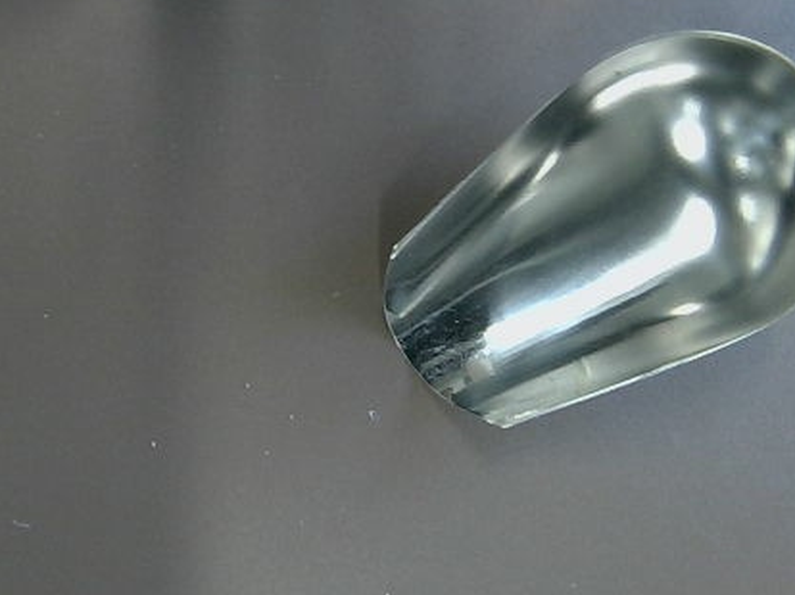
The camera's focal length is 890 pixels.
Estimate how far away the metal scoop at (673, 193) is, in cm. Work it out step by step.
Actual span: about 9.7 cm
Opposite edges: (618, 54), (733, 341)
Span in pixels = sqrt((733 - 618)^2 + (341 - 54)^2) = 309 px
Distance from the camera = focal length * actual span / span in pixels = 890 * 9.7 / 309 = 27.9 cm
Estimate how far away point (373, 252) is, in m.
0.31
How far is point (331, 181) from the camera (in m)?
0.31
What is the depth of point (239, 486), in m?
0.30
